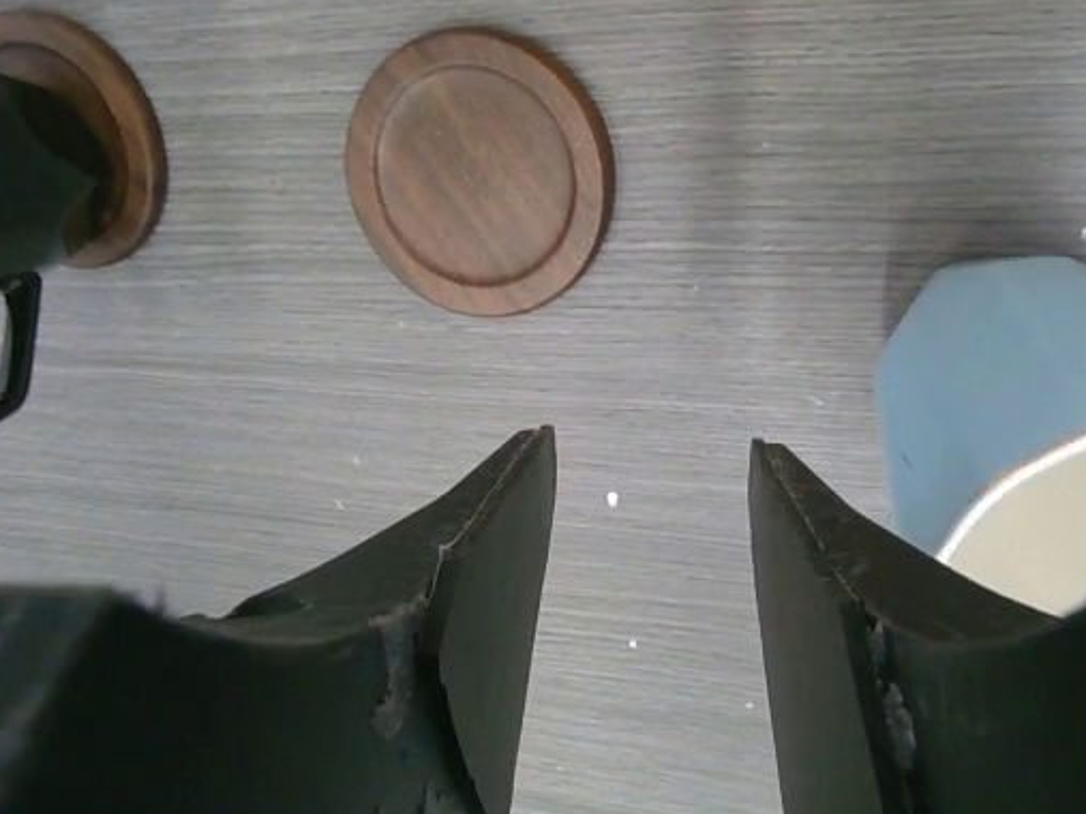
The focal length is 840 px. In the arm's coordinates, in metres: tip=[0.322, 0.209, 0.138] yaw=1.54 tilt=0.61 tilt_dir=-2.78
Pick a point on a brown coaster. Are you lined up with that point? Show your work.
Brown coaster: pixel (476, 144)
Where the gripper would land if it went straight down: (756, 298)
Offset right in the image ≈ -0.089 m
Offset up in the image ≈ 0.045 m
Image right, in the arm's axes = (cos(yaw), sin(yaw)) = (cos(1.54), sin(1.54)) = (0.031, 1.000)
Image up, in the arm's axes = (-sin(yaw), cos(yaw)) = (-1.000, 0.031)
Move = offset right × image right + offset up × image up = -0.089 × (0.031, 1.000) + 0.045 × (-1.000, 0.031) = (-0.048, -0.088) m
Goal = tip + move = (0.322, 0.209) + (-0.048, -0.088) = (0.274, 0.121) m
Distance to move = √((-0.048)² + (-0.088)²) = 0.100 m
Lined up (within 0.02 m)? 0.100 ≥ 0.02, so no
